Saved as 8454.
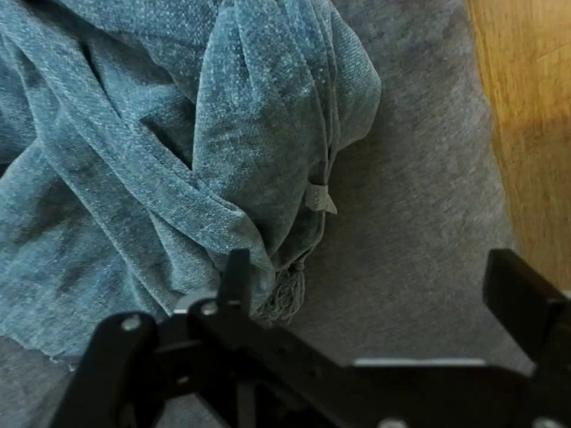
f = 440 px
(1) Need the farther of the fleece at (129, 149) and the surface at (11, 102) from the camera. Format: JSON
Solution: {"value": "surface at (11, 102)"}
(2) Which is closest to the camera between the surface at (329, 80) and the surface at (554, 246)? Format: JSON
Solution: {"value": "surface at (329, 80)"}
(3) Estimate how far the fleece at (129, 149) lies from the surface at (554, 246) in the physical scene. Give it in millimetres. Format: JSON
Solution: {"value_mm": 1376}
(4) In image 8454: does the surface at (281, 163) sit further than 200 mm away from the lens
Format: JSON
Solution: {"value": true}
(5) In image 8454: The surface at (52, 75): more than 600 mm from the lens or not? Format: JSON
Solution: {"value": false}
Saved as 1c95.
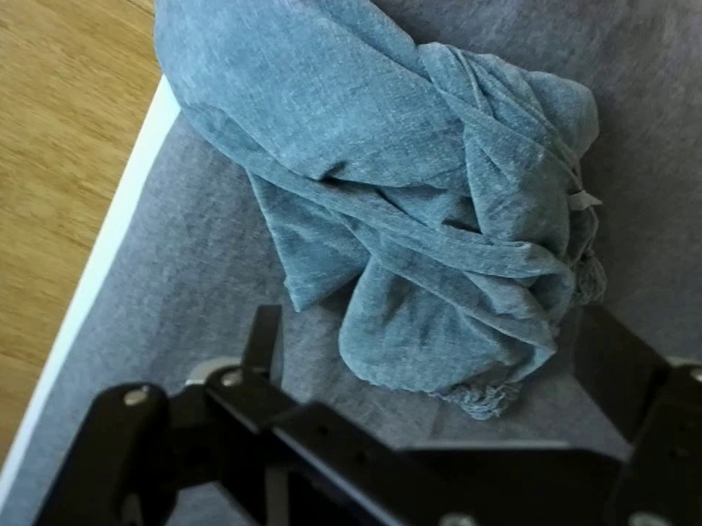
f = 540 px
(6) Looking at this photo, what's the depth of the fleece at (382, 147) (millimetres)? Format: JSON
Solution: {"value_mm": 565}
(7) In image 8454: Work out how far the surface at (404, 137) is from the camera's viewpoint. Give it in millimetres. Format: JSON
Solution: {"value_mm": 492}
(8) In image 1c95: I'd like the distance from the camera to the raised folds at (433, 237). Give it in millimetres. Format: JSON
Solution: {"value_mm": 625}
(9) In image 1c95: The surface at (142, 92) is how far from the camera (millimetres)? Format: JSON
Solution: {"value_mm": 1094}
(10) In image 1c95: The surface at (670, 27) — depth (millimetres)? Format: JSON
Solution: {"value_mm": 688}
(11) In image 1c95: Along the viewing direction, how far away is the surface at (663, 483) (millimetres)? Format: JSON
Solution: {"value_mm": 78}
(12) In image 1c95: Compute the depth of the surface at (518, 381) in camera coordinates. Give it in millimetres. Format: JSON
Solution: {"value_mm": 884}
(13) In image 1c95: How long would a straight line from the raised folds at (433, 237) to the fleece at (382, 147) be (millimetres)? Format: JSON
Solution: {"value_mm": 127}
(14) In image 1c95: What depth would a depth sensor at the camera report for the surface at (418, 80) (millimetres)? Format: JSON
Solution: {"value_mm": 557}
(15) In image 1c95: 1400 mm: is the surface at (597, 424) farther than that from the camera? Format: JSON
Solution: {"value": false}
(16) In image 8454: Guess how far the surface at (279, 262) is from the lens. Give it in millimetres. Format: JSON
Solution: {"value_mm": 487}
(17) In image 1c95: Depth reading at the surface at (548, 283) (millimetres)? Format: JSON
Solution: {"value_mm": 706}
